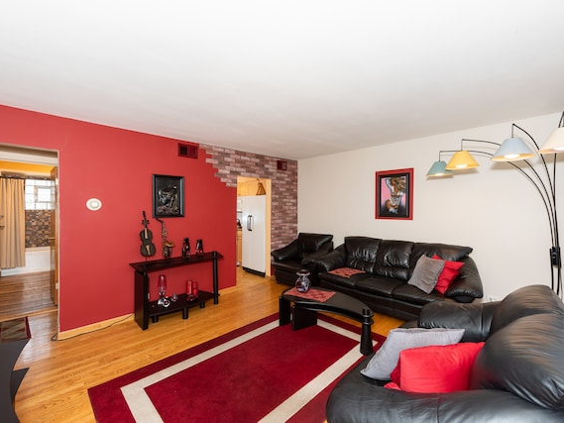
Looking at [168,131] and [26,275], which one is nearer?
[168,131]

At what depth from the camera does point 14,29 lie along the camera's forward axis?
1.60 metres

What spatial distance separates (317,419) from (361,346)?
983 mm

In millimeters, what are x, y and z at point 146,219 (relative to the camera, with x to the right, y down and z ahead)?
(-1852, 110, 3769)

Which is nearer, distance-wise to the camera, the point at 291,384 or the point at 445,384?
the point at 445,384

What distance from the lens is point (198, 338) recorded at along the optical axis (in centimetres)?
307

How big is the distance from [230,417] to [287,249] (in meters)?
3.51

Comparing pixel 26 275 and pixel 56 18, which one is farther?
pixel 26 275

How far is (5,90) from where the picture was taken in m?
2.44

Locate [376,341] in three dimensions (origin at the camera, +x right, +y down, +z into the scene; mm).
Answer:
(1020, 1402, 2920)

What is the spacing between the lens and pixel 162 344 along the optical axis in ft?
9.68

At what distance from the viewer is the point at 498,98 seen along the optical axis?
2562 millimetres

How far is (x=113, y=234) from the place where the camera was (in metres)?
3.53

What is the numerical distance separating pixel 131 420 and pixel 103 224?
2334 mm

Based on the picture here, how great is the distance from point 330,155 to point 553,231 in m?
3.38

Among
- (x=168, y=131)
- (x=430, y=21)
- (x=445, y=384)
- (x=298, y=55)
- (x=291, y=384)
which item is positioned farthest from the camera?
(x=168, y=131)

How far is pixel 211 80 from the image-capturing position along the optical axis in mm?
2222

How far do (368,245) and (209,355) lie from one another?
9.35 feet

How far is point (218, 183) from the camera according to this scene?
456 centimetres

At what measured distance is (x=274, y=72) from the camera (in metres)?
2.08

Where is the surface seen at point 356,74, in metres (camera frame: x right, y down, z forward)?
(0.58, -1.06, 2.10)

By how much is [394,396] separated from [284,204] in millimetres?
4713

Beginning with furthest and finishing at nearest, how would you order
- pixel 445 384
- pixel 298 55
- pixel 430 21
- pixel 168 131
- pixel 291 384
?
pixel 168 131 → pixel 291 384 → pixel 298 55 → pixel 430 21 → pixel 445 384
